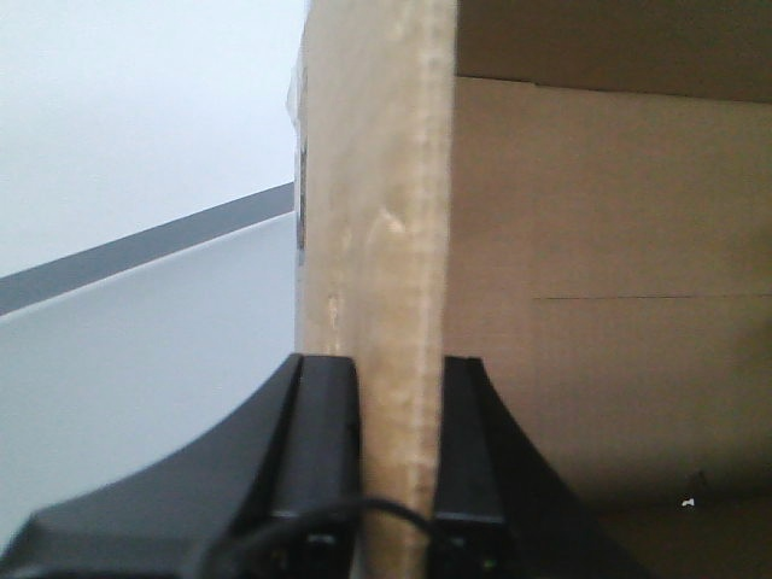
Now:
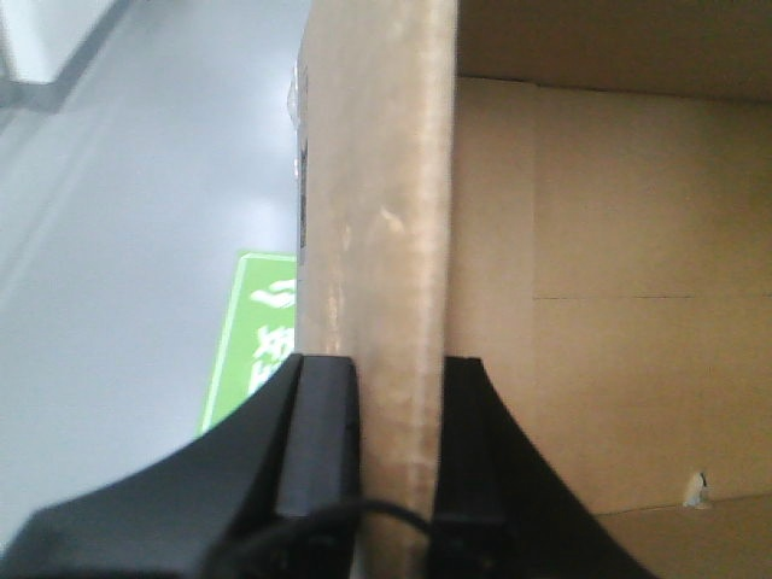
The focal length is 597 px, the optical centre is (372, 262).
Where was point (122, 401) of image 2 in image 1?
[122, 400]
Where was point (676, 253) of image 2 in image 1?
[671, 253]
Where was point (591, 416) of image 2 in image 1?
[587, 415]
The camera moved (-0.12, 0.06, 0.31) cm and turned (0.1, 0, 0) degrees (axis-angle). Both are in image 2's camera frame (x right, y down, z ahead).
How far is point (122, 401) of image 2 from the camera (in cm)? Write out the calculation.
In image 1: (122, 400)
Lens distortion: small
With the camera's turn undone = (122, 400) rotated by (-0.1, 0, 0) degrees = (122, 401)
Disparity in x = 122 - 122 = 0 px, too small to triangulate
Estimated depth ≈ 122.5 cm
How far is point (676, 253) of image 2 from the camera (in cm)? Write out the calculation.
In image 1: (671, 253)
Lens distortion: small
With the camera's turn undone = (671, 253) rotated by (-0.1, 0, 0) degrees = (671, 254)
Disparity in x = 671 - 676 = -5 px, too small to triangulate
Estimated depth ≈ 36.8 cm
